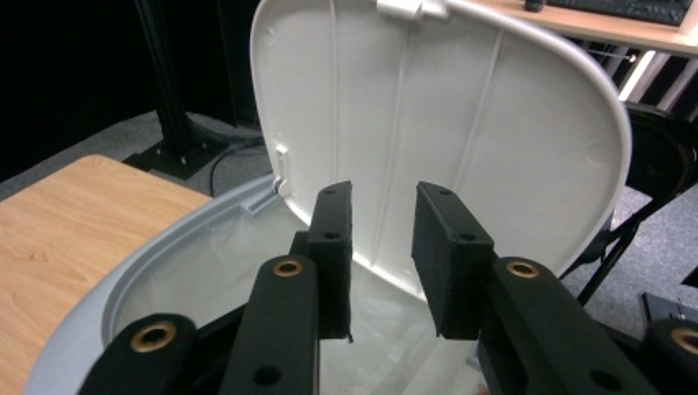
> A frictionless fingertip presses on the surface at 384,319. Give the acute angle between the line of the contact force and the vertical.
79 degrees
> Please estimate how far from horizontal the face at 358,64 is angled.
81 degrees
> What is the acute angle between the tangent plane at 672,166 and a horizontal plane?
77 degrees
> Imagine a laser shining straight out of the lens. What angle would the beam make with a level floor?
40 degrees
